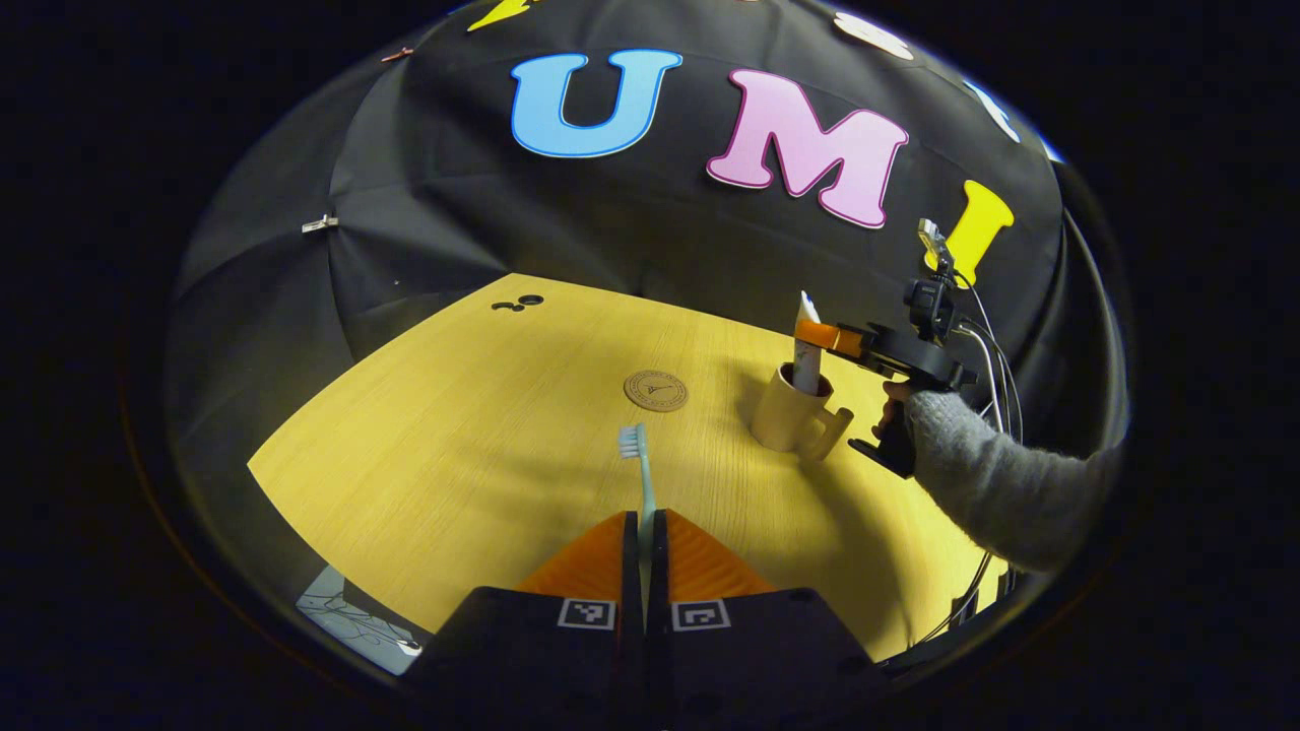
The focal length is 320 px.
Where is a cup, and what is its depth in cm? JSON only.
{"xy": [787, 412], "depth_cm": 36.0}
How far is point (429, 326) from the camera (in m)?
0.49
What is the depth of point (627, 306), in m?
0.69
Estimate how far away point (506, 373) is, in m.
0.44
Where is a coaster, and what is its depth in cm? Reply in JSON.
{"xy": [652, 387], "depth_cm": 46.9}
